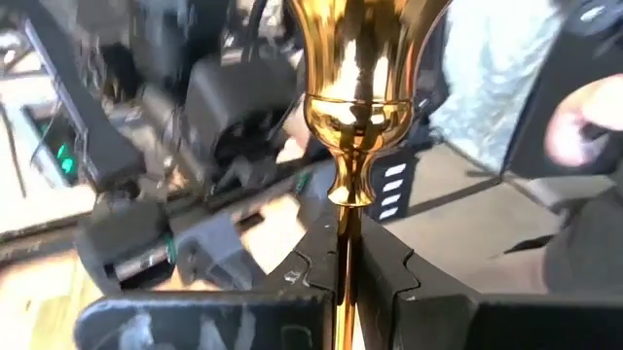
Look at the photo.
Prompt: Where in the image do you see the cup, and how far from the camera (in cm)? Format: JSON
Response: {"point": [355, 110], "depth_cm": 8.0}

